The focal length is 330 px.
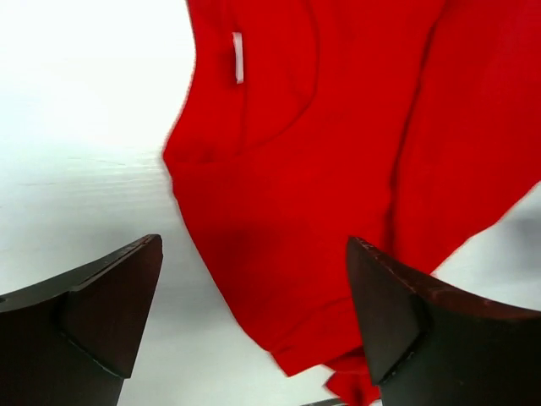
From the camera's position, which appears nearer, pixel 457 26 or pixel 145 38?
pixel 145 38

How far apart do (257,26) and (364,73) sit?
88mm

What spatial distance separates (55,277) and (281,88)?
0.19m

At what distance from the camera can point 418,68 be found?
10.35 inches

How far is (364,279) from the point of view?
12.1 cm

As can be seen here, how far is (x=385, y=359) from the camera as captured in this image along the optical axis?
10.1 centimetres

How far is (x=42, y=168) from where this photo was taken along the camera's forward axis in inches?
8.34

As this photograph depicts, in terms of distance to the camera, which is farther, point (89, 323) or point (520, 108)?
point (520, 108)

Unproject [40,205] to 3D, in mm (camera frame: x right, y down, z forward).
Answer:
(-147, 0, 216)

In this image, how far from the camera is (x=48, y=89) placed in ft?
0.67

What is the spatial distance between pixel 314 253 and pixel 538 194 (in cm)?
25.1

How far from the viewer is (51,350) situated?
75mm

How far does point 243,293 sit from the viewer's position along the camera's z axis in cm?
26.4

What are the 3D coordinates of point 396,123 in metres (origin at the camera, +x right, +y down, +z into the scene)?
(0.107, -0.067, 0.268)

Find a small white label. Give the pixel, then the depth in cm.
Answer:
(237, 57), 22.2 cm

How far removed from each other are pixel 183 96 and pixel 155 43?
0.04 m

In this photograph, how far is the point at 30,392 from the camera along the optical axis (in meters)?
0.07

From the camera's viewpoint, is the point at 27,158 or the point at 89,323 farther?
the point at 27,158
